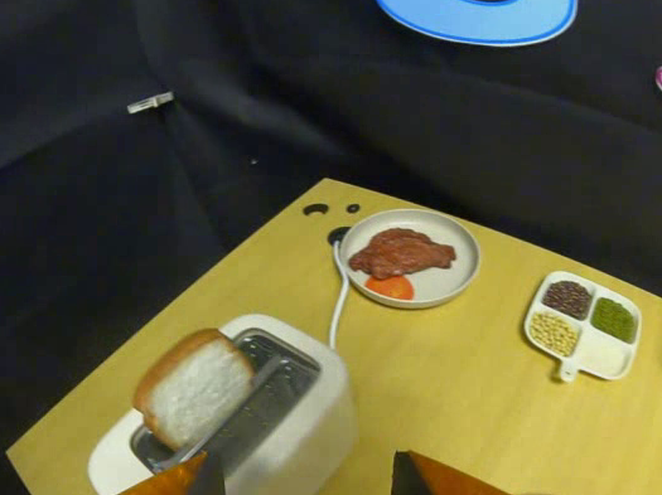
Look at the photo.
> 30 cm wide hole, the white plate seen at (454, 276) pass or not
Yep
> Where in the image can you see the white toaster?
(299, 437)
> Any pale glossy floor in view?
Nope
